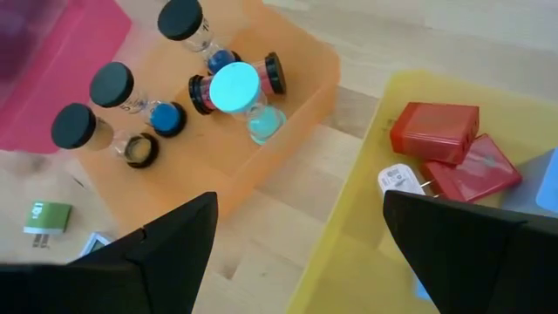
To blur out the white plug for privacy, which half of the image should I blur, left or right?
right
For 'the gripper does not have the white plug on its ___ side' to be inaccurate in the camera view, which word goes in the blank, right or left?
right
